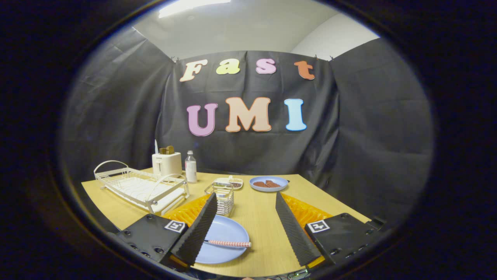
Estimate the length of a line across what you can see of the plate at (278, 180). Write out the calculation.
True size ≈ 20.7 cm
Edge pixels: (249, 183), (287, 183)
Size in the image = 287 − 249 = 38 px
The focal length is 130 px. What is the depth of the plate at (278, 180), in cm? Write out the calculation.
Depth = focal length × true size / size in the image = 130 × 20.7 / 38 = 70.8 cm
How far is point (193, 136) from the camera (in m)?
1.02
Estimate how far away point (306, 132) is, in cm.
94.7
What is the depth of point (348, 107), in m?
0.78
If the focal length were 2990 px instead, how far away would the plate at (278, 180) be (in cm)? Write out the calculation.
Depth = focal length × true size / size in the image = 2990 × 20.7 / 38 = 1628.8 cm
